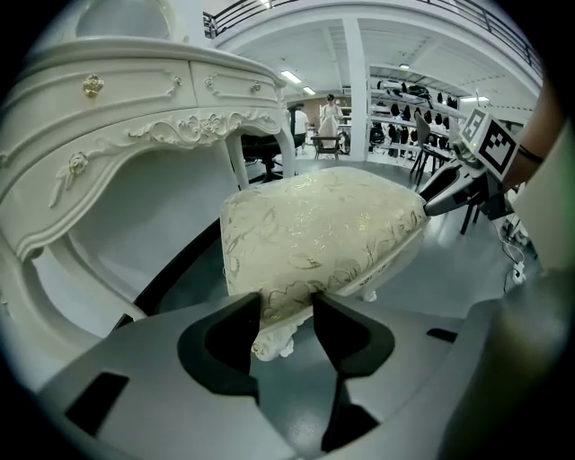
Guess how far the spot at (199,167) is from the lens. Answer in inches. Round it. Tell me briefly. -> About 24 inches from the camera.
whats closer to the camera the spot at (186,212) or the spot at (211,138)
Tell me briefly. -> Pretty sure it's the spot at (211,138).
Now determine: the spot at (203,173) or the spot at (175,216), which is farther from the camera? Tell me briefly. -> The spot at (203,173) is further.
